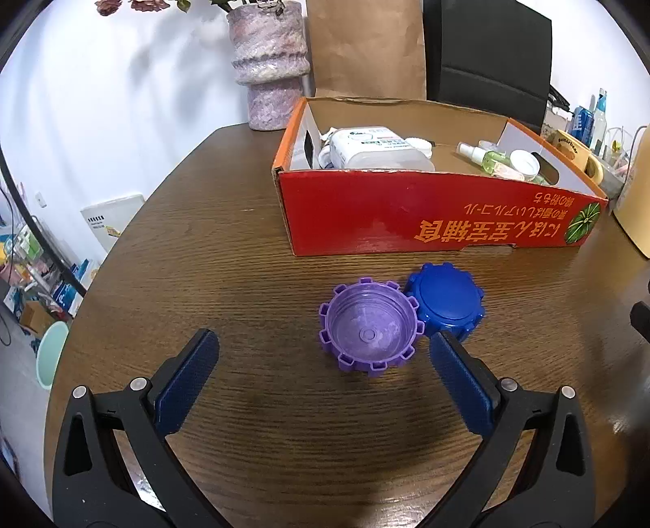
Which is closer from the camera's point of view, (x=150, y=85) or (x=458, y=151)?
(x=458, y=151)

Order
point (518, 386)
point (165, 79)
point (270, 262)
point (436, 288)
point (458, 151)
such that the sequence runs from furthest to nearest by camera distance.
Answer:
point (165, 79) → point (458, 151) → point (270, 262) → point (436, 288) → point (518, 386)

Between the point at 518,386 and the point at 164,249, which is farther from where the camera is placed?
the point at 164,249

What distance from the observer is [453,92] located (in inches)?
12.07

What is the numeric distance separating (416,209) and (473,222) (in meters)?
0.049

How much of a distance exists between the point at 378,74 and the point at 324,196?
0.350m

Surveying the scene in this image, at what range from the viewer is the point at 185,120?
456 mm

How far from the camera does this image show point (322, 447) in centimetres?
9.5

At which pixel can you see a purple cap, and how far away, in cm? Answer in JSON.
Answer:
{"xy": [369, 328], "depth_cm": 12.8}

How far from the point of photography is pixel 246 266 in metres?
0.178

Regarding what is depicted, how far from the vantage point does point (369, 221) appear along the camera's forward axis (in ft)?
0.503

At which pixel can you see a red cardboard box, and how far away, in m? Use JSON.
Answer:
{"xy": [406, 211], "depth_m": 0.145}

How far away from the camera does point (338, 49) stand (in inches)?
12.46

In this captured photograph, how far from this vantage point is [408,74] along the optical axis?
12.80 inches

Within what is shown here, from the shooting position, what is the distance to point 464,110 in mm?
273

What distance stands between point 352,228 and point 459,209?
72 millimetres

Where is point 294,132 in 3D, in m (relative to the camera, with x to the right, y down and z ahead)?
(-0.023, -0.099, 0.180)

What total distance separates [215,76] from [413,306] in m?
0.552

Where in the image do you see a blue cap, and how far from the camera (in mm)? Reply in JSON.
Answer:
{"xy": [446, 299], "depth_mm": 129}

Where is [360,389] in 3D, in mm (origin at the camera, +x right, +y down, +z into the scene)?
(19, 68, 115)
